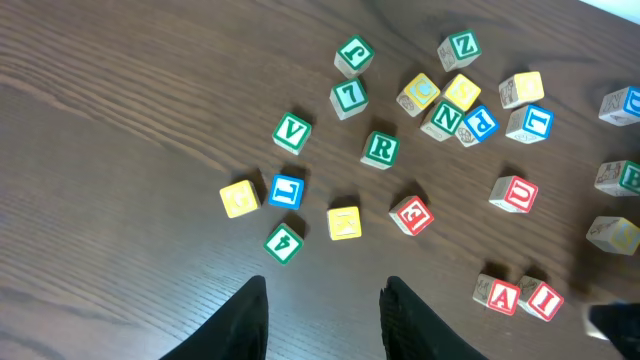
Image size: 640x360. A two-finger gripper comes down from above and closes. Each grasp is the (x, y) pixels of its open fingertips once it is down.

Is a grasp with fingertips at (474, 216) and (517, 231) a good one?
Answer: No

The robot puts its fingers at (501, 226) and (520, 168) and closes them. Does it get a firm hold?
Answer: Yes

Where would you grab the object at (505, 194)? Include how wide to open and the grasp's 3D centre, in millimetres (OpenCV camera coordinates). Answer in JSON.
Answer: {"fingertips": [[506, 221], [507, 169]], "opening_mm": 58, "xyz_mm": [205, 17, 359]}

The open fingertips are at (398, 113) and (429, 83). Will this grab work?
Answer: Yes

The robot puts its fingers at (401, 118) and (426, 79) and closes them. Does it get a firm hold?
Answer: Yes

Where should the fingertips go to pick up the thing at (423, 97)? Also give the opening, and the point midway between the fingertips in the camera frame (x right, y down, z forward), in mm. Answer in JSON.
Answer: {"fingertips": [[387, 119], [428, 68]], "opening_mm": 77, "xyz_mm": [96, -97, 362]}

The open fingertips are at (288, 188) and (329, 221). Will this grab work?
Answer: No

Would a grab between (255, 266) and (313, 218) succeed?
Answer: Yes

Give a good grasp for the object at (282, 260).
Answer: [[267, 224], [302, 259]]

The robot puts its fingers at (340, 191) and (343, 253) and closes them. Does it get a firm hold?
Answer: Yes

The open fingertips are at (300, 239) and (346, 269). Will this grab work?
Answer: No

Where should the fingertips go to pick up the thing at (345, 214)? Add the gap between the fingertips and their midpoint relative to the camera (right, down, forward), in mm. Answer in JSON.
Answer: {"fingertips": [[317, 225], [366, 218]], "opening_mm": 52, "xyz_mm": [21, 44, 346]}

